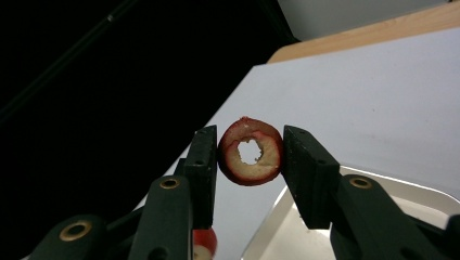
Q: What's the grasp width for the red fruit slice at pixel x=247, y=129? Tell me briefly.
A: Best guess: 0.9 inches.
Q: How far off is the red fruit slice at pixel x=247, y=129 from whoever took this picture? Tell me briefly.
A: 3.2 inches.
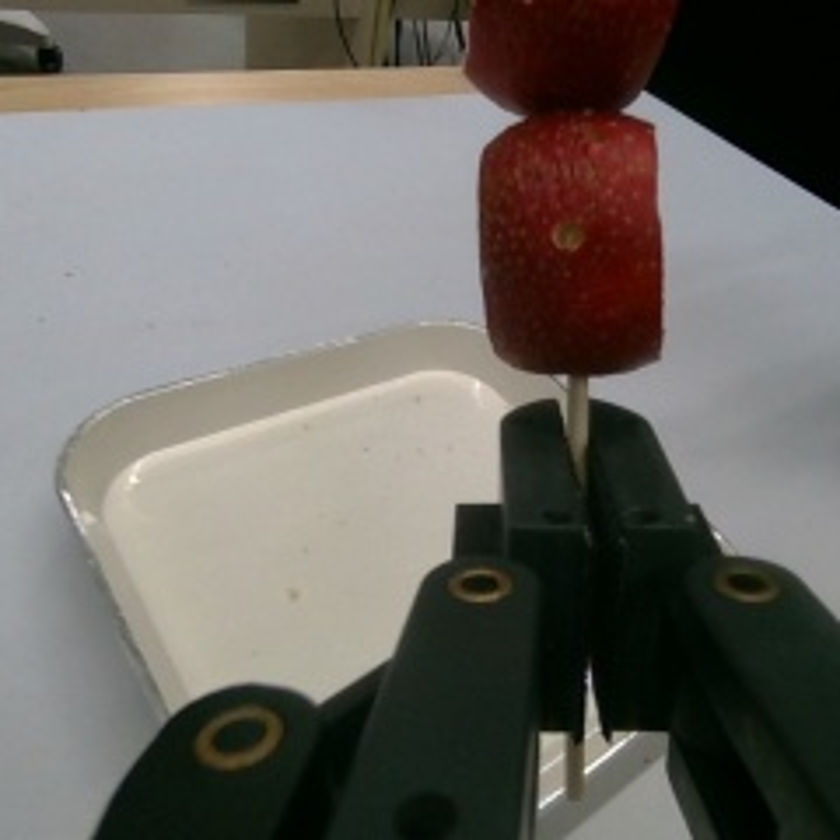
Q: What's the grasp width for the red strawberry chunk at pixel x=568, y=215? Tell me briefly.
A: Best guess: 0.7 inches.
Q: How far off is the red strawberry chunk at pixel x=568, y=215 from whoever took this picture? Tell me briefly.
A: 3.1 inches.
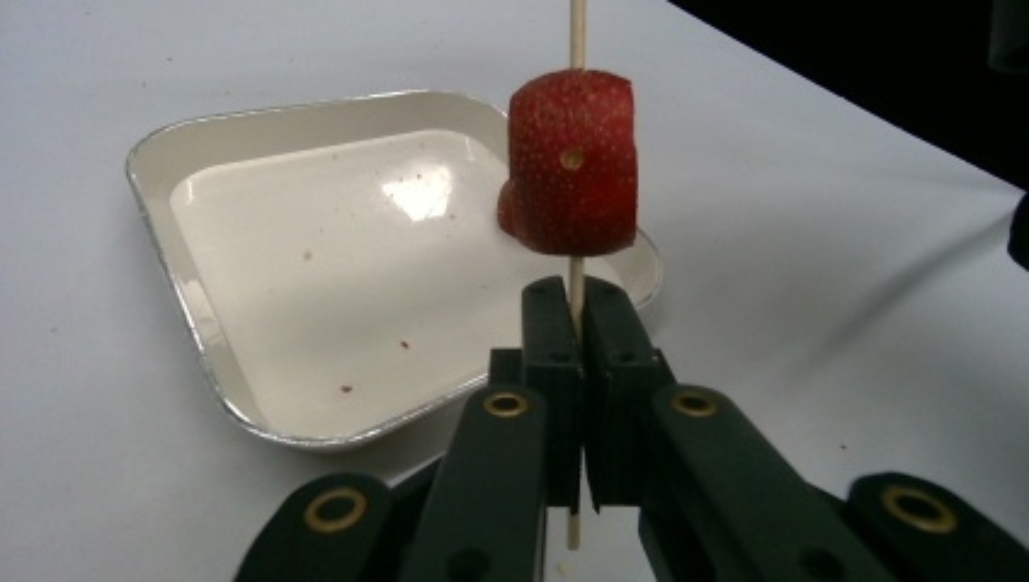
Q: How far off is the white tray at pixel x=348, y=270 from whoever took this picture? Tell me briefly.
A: 7.1 inches.
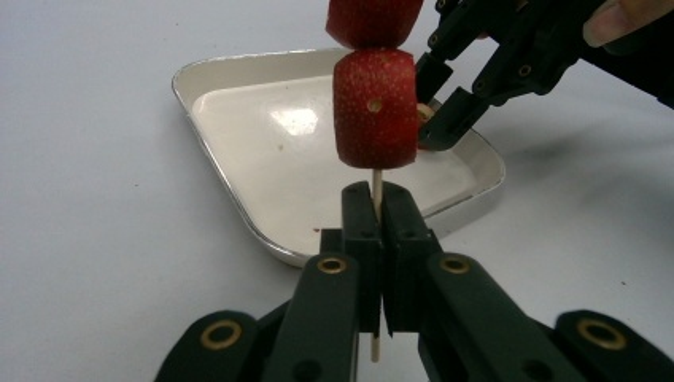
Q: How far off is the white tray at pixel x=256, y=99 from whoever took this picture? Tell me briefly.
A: 8.4 inches.
